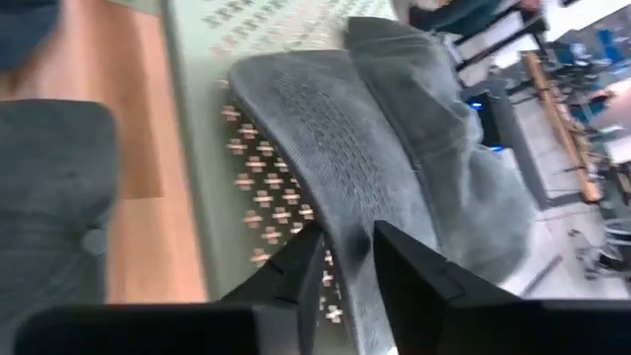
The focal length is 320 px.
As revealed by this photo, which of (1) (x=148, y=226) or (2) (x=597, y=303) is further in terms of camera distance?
(1) (x=148, y=226)

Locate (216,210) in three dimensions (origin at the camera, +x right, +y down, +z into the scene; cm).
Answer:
(-3.9, 1.2, 12.0)

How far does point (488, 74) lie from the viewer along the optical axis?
289.1 centimetres

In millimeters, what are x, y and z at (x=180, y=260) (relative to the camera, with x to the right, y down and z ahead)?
(-110, 66, 251)

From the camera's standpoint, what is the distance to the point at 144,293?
227mm

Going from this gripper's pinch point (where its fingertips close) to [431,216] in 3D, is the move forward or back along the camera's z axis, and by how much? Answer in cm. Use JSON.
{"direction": "forward", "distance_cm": 3.5}

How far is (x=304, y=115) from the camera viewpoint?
0.118 m

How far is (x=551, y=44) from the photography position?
2.610m

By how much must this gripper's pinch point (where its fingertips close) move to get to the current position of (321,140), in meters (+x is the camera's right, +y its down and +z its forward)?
(-0.010, -0.032, 0.007)

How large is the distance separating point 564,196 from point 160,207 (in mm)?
3029

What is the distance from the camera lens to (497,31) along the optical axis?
314.0 centimetres

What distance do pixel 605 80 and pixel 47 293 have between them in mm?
3502

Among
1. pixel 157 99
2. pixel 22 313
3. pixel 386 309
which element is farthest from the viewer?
pixel 157 99

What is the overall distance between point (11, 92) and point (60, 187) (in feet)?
0.303

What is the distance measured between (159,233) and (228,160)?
0.155 m

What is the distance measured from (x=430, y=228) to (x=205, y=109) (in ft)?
0.357

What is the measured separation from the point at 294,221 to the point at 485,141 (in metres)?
2.758

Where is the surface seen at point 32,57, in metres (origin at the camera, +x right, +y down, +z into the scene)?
(-0.207, -0.086, 0.227)

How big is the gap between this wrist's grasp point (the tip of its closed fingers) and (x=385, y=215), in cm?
2.0

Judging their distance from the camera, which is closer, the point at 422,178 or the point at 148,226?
the point at 422,178

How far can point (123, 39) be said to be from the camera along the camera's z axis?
10.95 inches

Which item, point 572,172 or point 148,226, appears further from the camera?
point 572,172

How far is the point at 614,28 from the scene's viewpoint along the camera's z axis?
8.233 feet

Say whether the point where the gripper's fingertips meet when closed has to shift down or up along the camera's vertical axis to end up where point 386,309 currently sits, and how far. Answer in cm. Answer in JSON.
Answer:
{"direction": "down", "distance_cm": 1.9}

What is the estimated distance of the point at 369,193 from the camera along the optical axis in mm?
119

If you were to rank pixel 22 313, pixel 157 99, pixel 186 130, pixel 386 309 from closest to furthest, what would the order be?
pixel 386 309 → pixel 186 130 → pixel 22 313 → pixel 157 99

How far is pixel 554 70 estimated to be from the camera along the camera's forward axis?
2618mm
